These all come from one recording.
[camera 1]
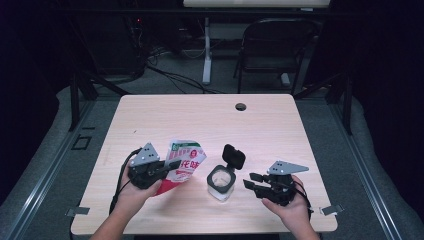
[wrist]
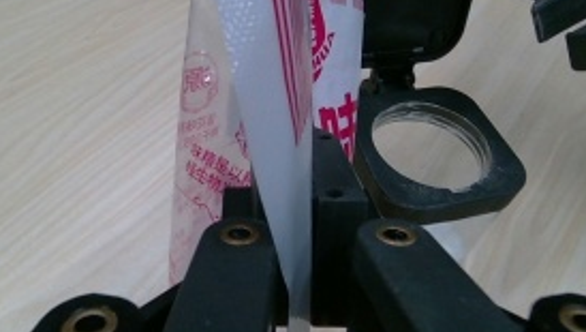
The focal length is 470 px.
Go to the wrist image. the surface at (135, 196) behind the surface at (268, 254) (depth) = 21.5 cm
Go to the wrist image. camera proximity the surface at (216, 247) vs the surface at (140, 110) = the surface at (216, 247)
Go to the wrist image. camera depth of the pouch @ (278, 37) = 7.1 cm
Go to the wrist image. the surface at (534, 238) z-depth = 29.9 cm
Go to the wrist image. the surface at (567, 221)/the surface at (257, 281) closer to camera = the surface at (257, 281)
